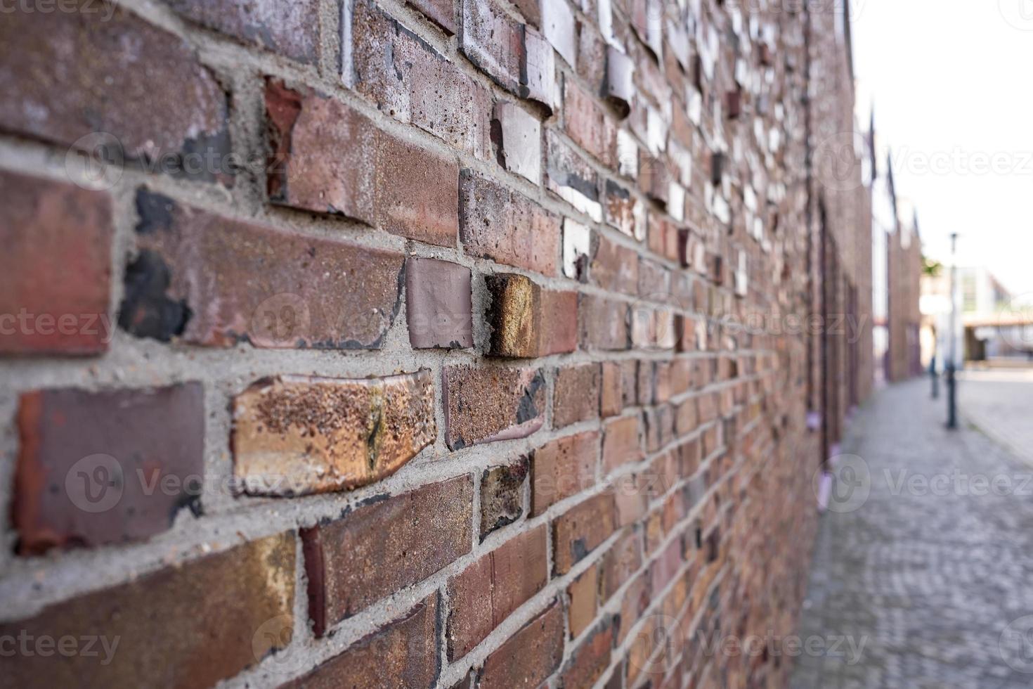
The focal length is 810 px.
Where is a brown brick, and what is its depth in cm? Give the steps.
Pixel: (243, 285)
Opposite edges: (127, 266), (398, 304)
Apparent size = sqrt((398 - 127)^2 + (304 - 266)^2) = 274 px
True size ≈ 18.0 cm
Distance = focal length * true size / apparent size = 810 * 18.0 / 274 = 53.2 cm
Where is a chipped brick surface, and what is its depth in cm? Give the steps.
Pixel: (329, 431)
Opposite edges: (235, 447), (433, 412)
Apparent size = sqrt((433 - 235)^2 + (447 - 412)^2) = 201 px
True size ≈ 14.7 cm
Distance = focal length * true size / apparent size = 810 * 14.7 / 201 = 59.2 cm
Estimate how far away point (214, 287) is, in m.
0.509
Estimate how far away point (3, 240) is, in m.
0.410
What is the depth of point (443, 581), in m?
0.726
